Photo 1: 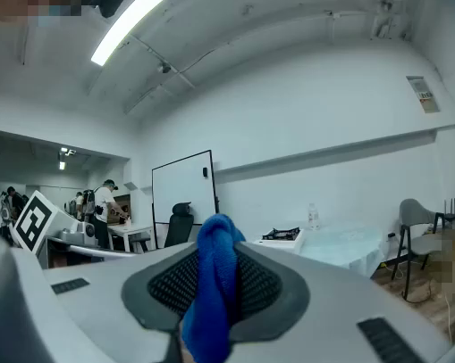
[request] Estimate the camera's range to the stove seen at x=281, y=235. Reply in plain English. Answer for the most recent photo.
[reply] The camera is 0.85 meters from the stove seen at x=281, y=235.
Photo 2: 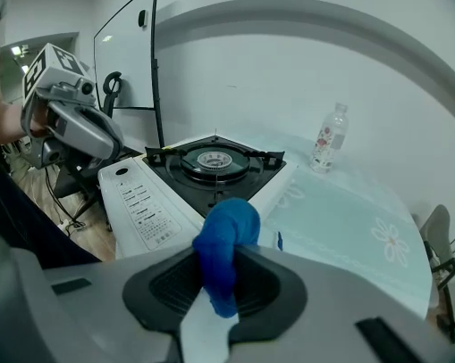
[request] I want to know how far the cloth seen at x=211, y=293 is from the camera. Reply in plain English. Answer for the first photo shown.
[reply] It's roughly 0.08 meters from the lens.
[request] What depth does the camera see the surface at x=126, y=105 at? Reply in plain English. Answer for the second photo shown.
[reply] Its depth is about 0.85 meters.
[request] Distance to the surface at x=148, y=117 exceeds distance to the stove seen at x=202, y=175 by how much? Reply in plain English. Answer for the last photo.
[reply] 1.03 meters.
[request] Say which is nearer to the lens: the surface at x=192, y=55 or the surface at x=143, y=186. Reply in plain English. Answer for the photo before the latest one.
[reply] It looks like the surface at x=192, y=55 is nearer.
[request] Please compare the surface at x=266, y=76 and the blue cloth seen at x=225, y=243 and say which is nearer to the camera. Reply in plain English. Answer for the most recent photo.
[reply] The blue cloth seen at x=225, y=243 is the nearer one.
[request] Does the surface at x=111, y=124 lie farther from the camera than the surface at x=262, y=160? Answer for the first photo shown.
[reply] Yes
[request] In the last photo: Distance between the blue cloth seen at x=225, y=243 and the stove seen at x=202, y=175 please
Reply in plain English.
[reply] Estimated: 0.13 meters.
